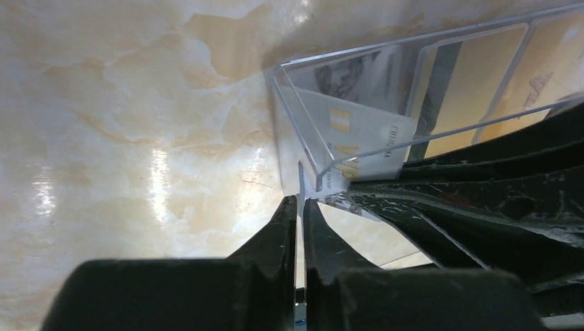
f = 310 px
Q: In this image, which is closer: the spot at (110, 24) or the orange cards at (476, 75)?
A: Of the spot at (110, 24) and the orange cards at (476, 75), the shallower in depth is the spot at (110, 24).
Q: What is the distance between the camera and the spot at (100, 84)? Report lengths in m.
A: The camera is separated from the spot at (100, 84) by 0.11 m.
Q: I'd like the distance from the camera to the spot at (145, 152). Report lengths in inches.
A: The depth of the spot at (145, 152) is 6 in.
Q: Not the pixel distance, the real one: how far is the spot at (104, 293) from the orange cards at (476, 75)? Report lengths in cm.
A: The Euclidean distance from the spot at (104, 293) to the orange cards at (476, 75) measures 20 cm.
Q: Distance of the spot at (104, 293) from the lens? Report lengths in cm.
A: The spot at (104, 293) lies at roughly 3 cm from the camera.
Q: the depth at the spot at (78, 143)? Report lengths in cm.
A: In this image, the depth of the spot at (78, 143) is roughly 13 cm.
